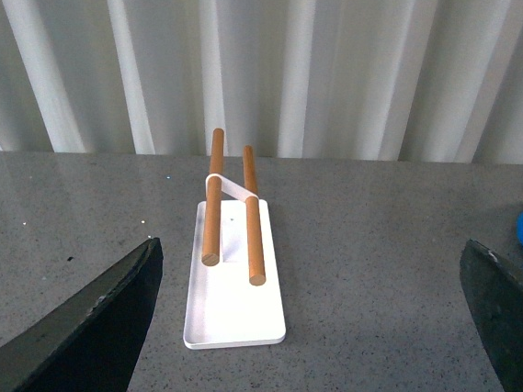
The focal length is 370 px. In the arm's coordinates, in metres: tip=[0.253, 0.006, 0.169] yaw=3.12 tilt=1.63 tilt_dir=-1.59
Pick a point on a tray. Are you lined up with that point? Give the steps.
Tray: at (235, 314)
Spot straight below the gripper: below the image
Gap right in the image ≈ -0.046 m
Gap up in the image ≈ 0.220 m
Image right, in the arm's axes = (cos(yaw), sin(yaw)) = (cos(3.12), sin(3.12)) = (-1.000, 0.022)
Image up, in the arm's axes = (-sin(yaw), cos(yaw)) = (-0.022, -1.000)
Move = gap right * image right + gap up * image up = -0.046 * (-1.000, 0.022) + 0.220 * (-0.022, -1.000) = (0.041, -0.221) m
Goal = tip + move = (0.253, 0.006) + (0.041, -0.221) = (0.294, -0.215) m
Distance to move = sqrt(0.041^2 + (-0.221)^2) = 0.225 m
Lined up (within 0.02 m)? 0.225 >= 0.02, so no
